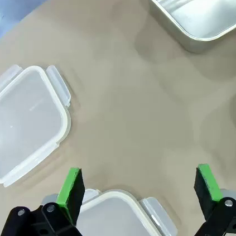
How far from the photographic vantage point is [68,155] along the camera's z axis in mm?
270

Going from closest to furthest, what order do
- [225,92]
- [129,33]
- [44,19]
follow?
[225,92] < [129,33] < [44,19]

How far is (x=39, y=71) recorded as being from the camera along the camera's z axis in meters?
0.28

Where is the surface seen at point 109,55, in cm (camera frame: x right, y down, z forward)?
(-1.3, -8.7, 27.3)

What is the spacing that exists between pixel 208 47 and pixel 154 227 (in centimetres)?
24.5

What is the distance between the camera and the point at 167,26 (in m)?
0.24

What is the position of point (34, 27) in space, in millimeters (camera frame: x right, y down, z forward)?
(-148, -156, 310)

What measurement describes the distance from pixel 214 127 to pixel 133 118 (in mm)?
105

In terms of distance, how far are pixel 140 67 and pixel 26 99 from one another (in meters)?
0.18

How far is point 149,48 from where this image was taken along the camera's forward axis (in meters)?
0.26

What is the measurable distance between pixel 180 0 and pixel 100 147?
0.24 meters

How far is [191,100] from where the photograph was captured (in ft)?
0.80

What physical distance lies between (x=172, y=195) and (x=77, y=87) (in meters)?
0.19

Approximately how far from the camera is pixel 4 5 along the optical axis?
1514mm

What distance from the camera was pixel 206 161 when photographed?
0.760 ft

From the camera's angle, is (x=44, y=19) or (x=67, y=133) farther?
(x=44, y=19)

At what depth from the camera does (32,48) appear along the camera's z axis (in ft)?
1.00

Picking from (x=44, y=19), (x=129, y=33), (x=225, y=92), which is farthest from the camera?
(x=44, y=19)

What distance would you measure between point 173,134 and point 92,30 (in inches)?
7.50

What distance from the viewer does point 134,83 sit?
261 mm

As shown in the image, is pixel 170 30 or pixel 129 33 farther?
pixel 129 33

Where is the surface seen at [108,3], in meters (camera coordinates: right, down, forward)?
(-0.019, -0.180, 0.284)

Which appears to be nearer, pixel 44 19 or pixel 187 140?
pixel 187 140
